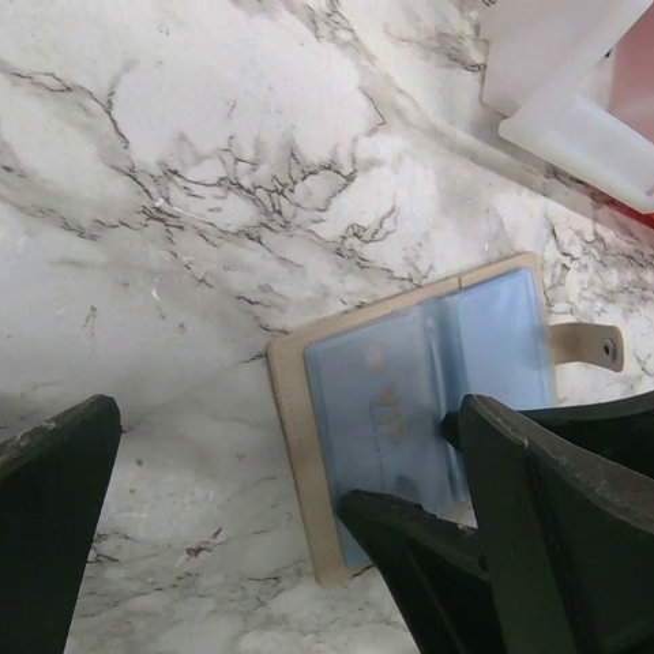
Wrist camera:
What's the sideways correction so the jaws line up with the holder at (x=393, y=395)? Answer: Right by 4 cm
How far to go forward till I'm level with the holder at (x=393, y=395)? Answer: 6 cm
